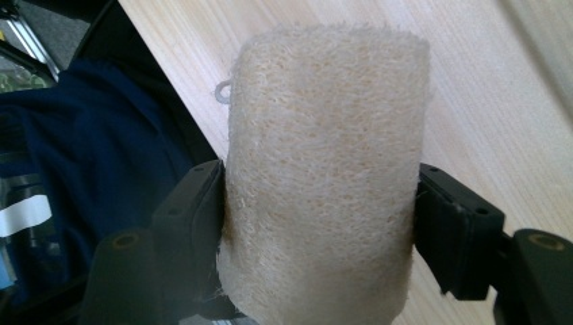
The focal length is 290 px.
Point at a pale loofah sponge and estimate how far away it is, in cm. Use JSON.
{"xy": [329, 83], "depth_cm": 6.6}
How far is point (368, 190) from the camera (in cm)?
7.2
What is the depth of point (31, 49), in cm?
113.6
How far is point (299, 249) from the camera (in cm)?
7.5
